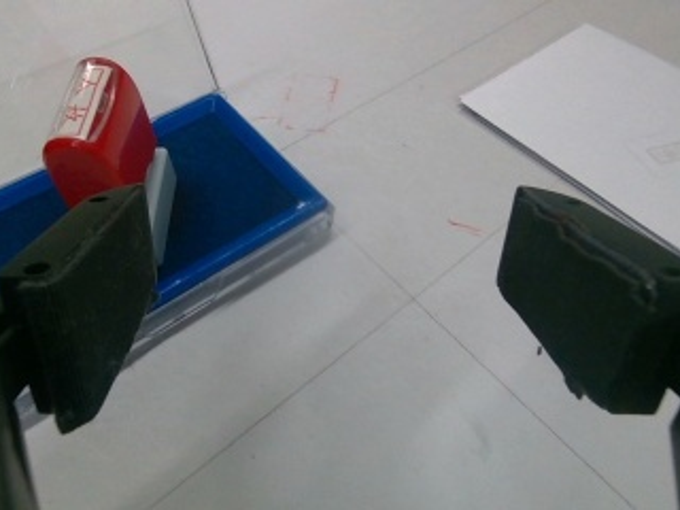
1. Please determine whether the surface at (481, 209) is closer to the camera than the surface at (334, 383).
no
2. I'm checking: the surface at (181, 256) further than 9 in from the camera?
no
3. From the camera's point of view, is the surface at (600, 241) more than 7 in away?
no
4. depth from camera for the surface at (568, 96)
9.4 in
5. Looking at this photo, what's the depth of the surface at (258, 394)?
5.9 in
